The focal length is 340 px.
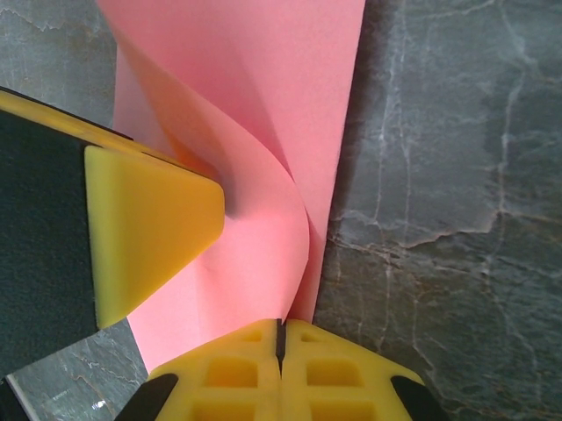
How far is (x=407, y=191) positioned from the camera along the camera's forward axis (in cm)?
6.9

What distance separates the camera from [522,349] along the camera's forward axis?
0.062 m

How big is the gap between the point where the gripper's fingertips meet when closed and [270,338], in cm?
1.6

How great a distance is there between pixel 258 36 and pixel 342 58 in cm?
2.3

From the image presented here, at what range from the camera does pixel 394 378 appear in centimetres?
6.2

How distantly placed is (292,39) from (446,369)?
78 millimetres

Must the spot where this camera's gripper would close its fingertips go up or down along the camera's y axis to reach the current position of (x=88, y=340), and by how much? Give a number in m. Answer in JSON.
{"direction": "down", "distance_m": 0.036}

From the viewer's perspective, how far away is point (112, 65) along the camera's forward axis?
0.402 feet

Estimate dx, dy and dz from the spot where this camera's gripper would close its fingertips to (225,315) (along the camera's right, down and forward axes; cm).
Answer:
(-1.9, -0.2, 1.2)

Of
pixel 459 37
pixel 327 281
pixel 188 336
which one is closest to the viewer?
pixel 459 37

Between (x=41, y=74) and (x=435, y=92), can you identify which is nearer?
(x=435, y=92)

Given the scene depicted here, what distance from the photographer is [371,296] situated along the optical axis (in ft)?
0.257

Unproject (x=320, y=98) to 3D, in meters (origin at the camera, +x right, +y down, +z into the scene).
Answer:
(0.008, -0.024, 0.075)

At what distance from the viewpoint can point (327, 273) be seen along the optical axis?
0.276 feet

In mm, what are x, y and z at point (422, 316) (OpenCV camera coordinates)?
(29, 23, 72)

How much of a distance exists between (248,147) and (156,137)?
43 mm

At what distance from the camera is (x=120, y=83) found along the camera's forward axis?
12.1 centimetres

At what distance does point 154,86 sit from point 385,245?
0.085 m

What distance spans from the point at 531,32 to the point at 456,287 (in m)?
0.046

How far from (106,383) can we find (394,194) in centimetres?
18.3

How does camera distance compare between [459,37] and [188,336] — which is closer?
[459,37]

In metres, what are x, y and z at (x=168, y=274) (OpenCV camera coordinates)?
(-0.024, 0.014, 0.071)

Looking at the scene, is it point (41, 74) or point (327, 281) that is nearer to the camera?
point (327, 281)

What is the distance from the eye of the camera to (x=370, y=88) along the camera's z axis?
70mm

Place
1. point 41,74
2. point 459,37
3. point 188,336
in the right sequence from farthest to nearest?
point 41,74 > point 188,336 > point 459,37

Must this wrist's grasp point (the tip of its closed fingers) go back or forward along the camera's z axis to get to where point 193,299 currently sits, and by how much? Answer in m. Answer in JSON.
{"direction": "forward", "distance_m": 0.022}

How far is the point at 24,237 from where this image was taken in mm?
50
